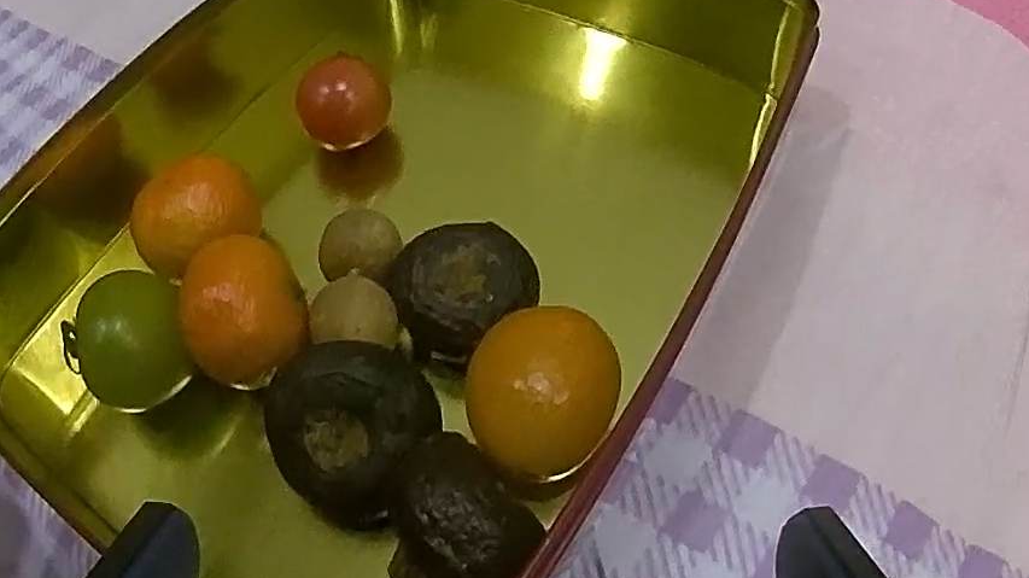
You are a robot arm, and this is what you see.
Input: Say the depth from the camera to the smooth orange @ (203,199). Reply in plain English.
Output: About 19 cm from the camera.
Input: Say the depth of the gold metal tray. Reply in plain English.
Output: About 25 cm from the camera.
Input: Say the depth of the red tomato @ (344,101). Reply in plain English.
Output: About 22 cm from the camera.
